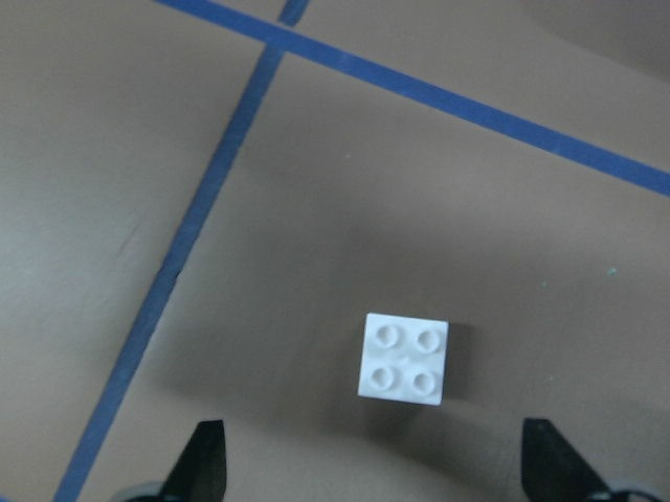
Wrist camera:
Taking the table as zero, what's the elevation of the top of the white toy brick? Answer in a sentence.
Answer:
Its top is 2.2 cm up.
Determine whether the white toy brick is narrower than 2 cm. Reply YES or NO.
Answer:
NO
